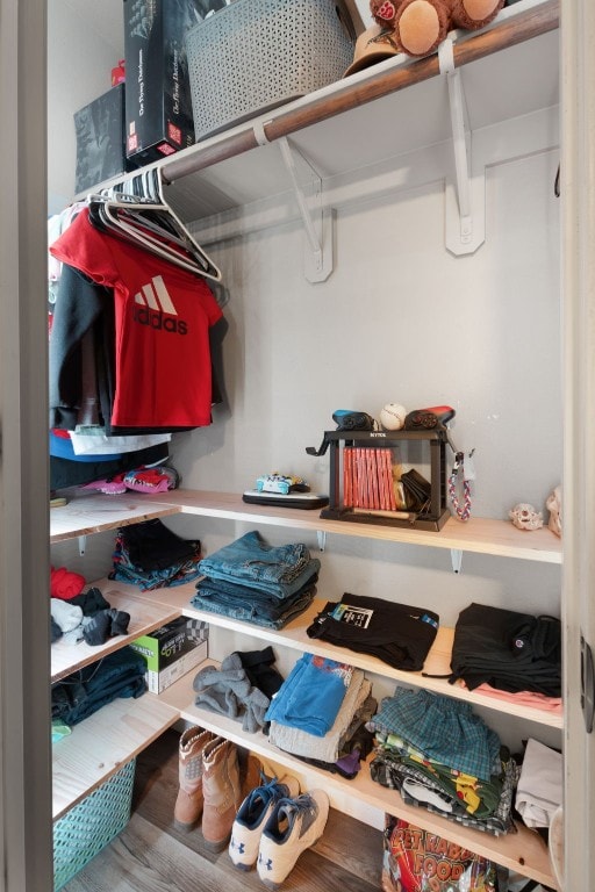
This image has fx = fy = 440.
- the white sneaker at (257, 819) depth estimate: 0.941 m
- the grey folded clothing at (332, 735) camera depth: 0.839 m
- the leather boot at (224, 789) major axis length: 0.242 m
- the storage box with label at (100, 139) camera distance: 1.020 m
